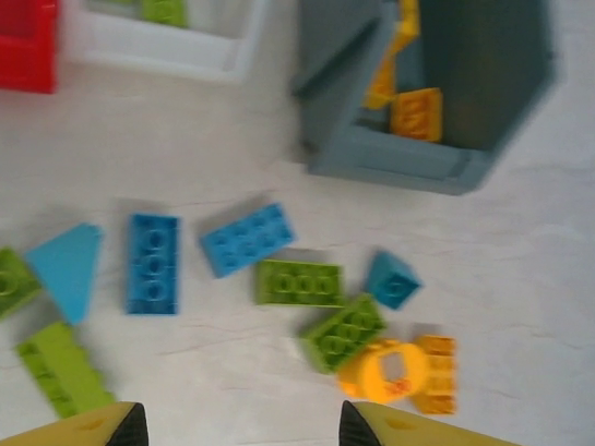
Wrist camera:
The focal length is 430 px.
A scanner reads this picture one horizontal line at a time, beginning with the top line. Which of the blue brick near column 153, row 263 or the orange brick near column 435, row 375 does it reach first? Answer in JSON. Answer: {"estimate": "the blue brick"}
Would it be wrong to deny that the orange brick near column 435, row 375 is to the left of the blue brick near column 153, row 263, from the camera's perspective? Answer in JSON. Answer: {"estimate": "no"}
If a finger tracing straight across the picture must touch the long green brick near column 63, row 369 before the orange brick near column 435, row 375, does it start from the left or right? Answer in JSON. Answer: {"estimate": "left"}
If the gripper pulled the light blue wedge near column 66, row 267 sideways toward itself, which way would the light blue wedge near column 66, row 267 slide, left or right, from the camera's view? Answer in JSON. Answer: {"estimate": "right"}
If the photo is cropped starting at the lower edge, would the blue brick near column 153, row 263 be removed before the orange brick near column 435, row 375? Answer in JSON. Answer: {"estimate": "no"}
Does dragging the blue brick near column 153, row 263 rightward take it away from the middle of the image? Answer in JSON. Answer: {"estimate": "no"}
